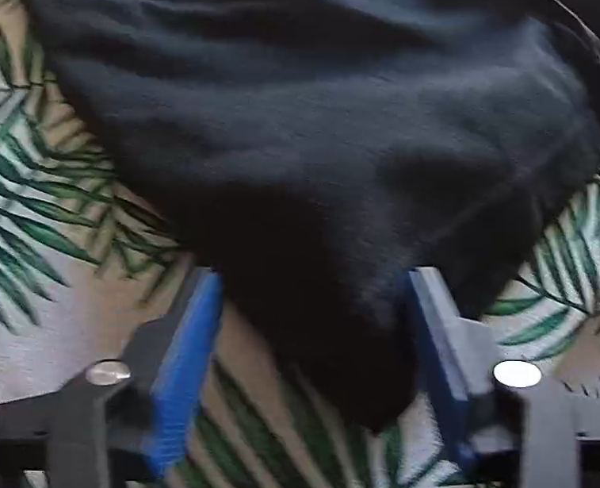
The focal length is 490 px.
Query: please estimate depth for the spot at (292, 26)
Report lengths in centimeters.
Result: Roughly 19.0cm.
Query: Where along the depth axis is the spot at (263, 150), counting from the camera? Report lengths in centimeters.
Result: About 14.5cm from the camera.
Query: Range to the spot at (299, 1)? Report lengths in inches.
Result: About 7.7in from the camera.
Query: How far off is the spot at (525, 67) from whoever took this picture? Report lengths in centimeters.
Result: It's roughly 19.2cm from the lens.
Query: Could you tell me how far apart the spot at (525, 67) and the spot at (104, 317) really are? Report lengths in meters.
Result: I get 0.198m.
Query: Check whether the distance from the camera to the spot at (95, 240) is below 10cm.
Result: nope
